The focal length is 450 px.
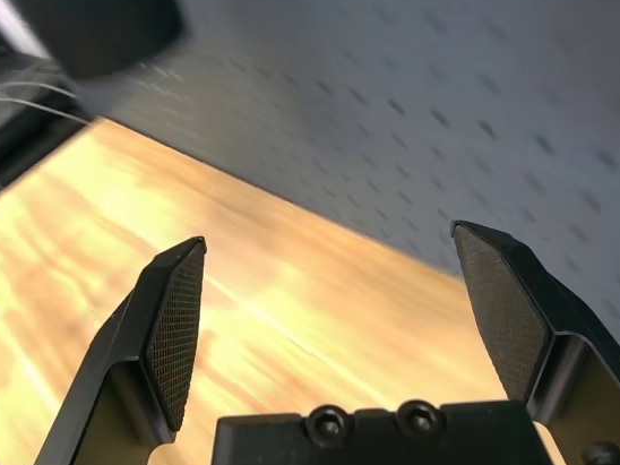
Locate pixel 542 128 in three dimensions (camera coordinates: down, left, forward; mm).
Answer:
(-44, -98, 187)

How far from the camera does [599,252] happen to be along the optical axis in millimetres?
222

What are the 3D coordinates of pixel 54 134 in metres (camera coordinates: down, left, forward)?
(-0.179, 0.465, 0.800)

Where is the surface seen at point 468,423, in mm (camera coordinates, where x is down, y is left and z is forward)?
(27, -22, 63)

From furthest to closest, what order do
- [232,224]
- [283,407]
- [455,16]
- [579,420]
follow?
[232,224] > [283,407] > [455,16] > [579,420]

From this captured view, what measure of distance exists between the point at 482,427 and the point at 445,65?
16.6 centimetres

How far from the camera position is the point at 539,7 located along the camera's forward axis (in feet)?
0.496

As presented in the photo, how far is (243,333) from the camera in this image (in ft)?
1.071

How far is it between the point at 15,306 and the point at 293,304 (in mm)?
257

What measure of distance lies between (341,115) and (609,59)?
0.137 m

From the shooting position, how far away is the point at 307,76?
0.819 feet

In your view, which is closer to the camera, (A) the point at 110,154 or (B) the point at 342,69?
(B) the point at 342,69

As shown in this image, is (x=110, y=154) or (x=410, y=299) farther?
(x=110, y=154)

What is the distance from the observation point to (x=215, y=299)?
0.351 m

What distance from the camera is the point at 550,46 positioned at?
159mm

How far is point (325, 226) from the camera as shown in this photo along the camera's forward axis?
36.8 cm

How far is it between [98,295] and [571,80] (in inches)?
14.37

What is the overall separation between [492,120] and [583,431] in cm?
14.9

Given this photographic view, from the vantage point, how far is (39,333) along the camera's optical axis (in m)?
0.368

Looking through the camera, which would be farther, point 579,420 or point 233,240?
point 233,240

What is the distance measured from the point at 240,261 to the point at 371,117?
177 millimetres

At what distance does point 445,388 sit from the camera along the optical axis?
0.270 m

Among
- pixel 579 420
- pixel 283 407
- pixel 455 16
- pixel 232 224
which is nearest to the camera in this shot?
pixel 579 420
